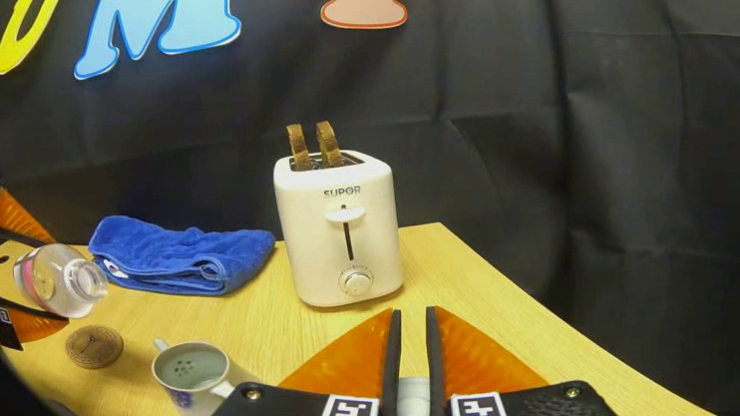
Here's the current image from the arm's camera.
How wide does the white toaster measure? A rough figure will do. 12 centimetres, roughly.
Which is farther out, the blue towel or the white toaster? The blue towel sits farther back.
